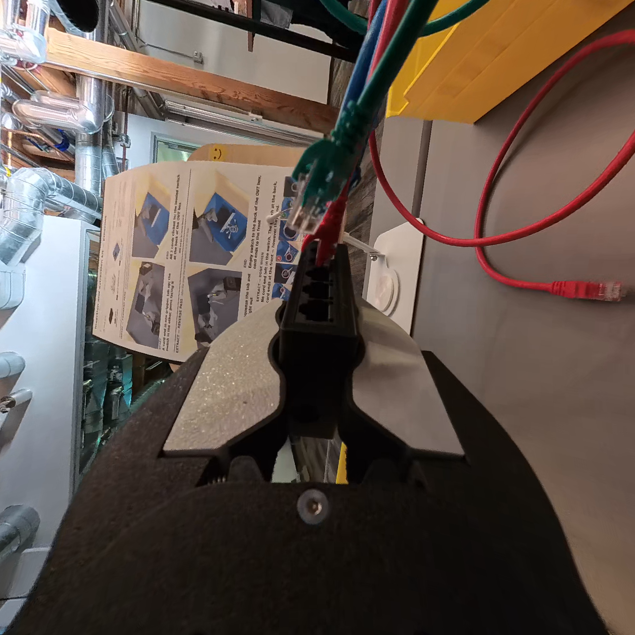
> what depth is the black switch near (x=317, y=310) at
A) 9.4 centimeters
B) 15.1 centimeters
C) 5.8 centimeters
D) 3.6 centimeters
A
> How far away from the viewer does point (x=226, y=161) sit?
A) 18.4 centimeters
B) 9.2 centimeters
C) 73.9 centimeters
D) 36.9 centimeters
D
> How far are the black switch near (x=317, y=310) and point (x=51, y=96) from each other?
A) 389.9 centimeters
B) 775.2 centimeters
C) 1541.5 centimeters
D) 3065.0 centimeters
A
